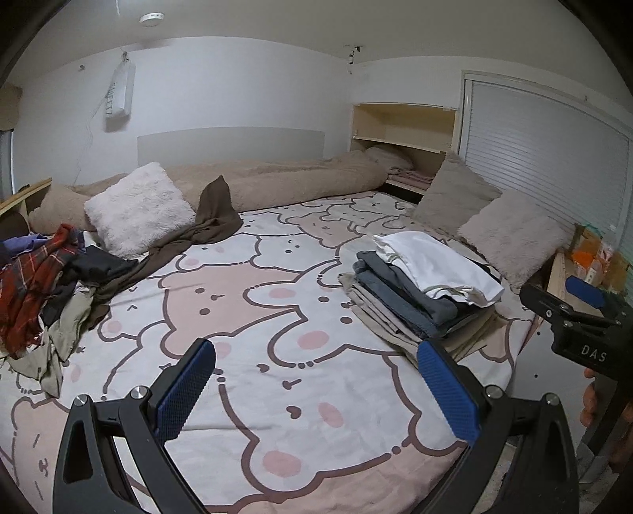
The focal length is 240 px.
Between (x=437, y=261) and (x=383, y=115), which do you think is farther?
(x=383, y=115)

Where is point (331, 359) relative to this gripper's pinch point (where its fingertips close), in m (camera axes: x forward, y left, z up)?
(0.278, -0.030, -0.122)

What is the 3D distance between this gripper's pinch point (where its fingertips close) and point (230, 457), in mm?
258

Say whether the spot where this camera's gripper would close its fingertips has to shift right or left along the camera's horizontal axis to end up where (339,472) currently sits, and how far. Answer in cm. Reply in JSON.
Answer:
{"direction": "right", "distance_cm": 3.2}

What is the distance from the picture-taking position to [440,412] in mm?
297

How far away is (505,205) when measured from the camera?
73.5 cm

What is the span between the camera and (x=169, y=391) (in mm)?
70

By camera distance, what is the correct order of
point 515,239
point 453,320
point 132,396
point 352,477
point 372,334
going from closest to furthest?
point 132,396 → point 352,477 → point 453,320 → point 372,334 → point 515,239

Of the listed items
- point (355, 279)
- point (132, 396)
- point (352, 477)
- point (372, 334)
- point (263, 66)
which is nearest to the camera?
point (132, 396)

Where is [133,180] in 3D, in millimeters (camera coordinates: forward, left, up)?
(693, 691, 345)

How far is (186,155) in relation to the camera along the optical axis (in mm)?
1043

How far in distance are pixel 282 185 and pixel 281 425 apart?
1.067 metres

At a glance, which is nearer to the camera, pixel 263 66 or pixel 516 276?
pixel 516 276

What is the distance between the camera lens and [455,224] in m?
0.965

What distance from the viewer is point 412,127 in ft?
4.725

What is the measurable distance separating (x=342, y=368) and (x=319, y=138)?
4.838ft

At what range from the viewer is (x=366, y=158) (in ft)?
4.797

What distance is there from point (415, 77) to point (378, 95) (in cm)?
30.1

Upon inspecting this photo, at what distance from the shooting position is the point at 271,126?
48.49 inches

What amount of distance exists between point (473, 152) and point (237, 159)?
126.3cm

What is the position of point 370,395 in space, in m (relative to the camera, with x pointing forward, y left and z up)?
(0.342, -0.090, -0.198)

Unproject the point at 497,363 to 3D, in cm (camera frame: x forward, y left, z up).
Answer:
(35.7, -36.6, -18.6)

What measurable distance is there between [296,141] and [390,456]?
5.092ft

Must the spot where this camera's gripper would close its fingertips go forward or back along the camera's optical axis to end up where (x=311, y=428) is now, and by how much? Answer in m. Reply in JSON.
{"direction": "forward", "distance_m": 0.159}

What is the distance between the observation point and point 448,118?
104.9cm

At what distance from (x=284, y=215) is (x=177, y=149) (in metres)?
0.696

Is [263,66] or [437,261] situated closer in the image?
[437,261]
